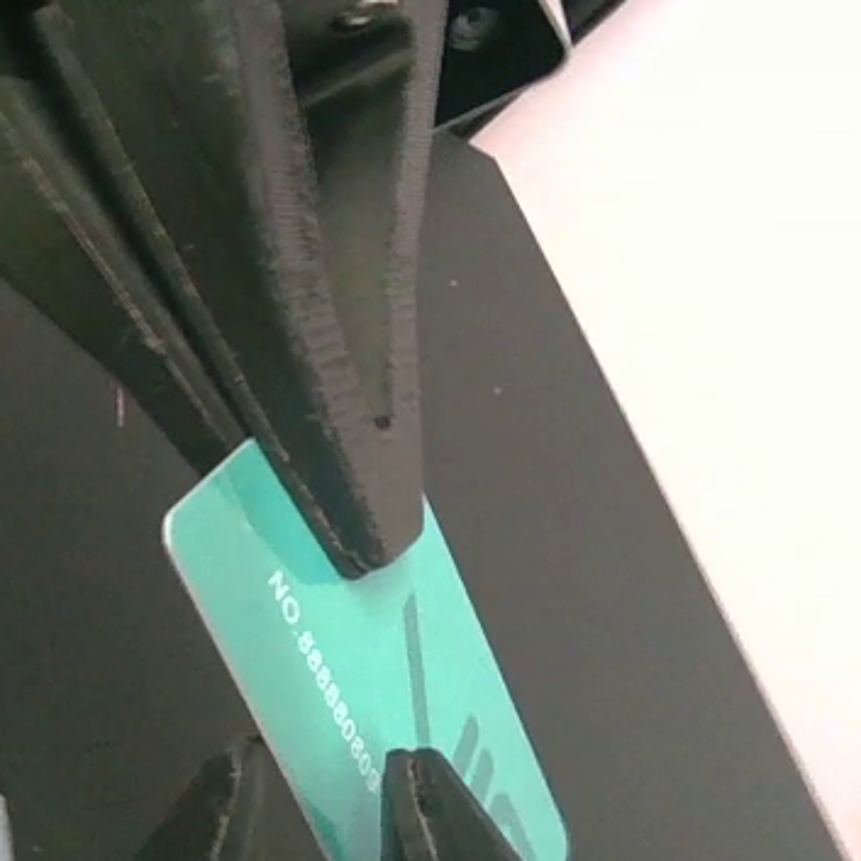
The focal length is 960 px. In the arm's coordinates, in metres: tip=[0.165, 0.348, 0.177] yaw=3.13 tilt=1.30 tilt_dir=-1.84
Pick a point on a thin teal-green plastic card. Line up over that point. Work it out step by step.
Thin teal-green plastic card: pixel (352, 671)
Spot straight below the gripper: (325, 801)
Gap right in the image: about 0.001 m
Gap up in the image: about 0.013 m
Image right, in the arm's axes = (cos(yaw), sin(yaw)) = (cos(3.13), sin(3.13)) = (-1.000, 0.012)
Image up, in the arm's axes = (-sin(yaw), cos(yaw)) = (-0.012, -1.000)
Move = gap right * image right + gap up * image up = 0.001 * (-1.000, 0.012) + 0.013 * (-0.012, -1.000) = (-0.001, -0.013) m
New position = tip + move = (0.165, 0.348) + (-0.001, -0.013) = (0.164, 0.335) m
Distance to move = sqrt((-0.001)^2 + (-0.013)^2) = 0.013 m
Lined up before the move (within 0.02 m)? 0.013 < 0.02, so yes
